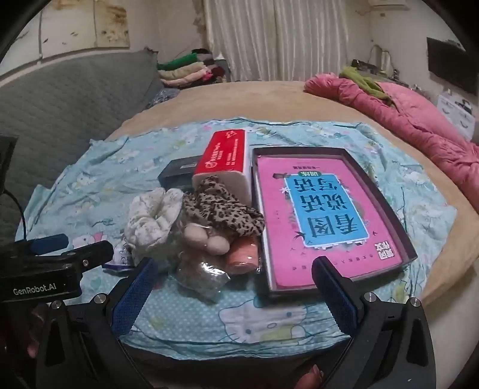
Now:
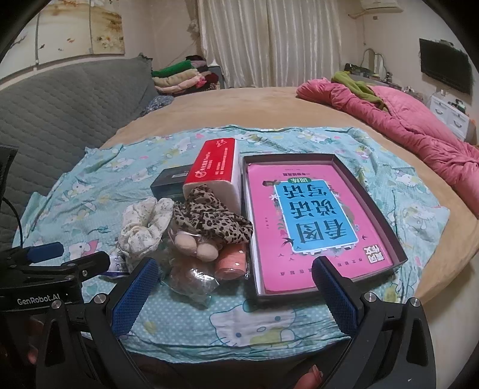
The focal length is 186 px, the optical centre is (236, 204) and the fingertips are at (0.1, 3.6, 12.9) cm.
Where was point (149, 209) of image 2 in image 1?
[157, 200]
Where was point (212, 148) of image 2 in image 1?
[222, 139]
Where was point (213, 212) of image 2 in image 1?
[224, 203]
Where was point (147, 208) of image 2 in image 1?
[155, 199]
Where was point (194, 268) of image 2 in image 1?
[203, 261]
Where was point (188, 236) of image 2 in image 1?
[199, 228]
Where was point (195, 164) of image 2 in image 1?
[205, 155]
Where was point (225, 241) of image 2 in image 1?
[237, 234]
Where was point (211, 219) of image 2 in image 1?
[222, 210]
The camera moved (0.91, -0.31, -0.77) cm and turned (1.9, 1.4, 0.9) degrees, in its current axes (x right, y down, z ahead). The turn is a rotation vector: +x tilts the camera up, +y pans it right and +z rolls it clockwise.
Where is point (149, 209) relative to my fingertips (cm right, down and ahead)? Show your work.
Same point in image 1: (157, 200)
Lens distortion: small
Without the rotation = (157, 200) rotated by (-1.9, -1.4, -0.9) degrees = (152, 207)
Shift in x = 152 - 149 = 3 px, too small to triangulate
Depth: about 22.8 cm
Right of the camera: about -11.6 cm
Down from the camera: about 0.6 cm
Offset = (right, down, depth) - fingertips = (-11.6, 0.6, 22.8) - (0.1, 3.6, 12.9) = (-11.7, -3.0, 9.9) cm
Between the fingers? no
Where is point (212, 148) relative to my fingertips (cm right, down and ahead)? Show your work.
Same point in image 1: (222, 139)
Lens distortion: small
Without the rotation = (222, 139) rotated by (-1.9, -1.4, -0.9) degrees = (217, 146)
Shift in x = 217 - 212 = 5 px, too small to triangulate
Depth: about 33.9 cm
Right of the camera: about -4.5 cm
Down from the camera: about -10.7 cm
Offset = (right, down, depth) - fingertips = (-4.5, -10.7, 33.9) - (0.1, 3.6, 12.9) = (-4.6, -14.3, 21.0) cm
Between the fingers? no
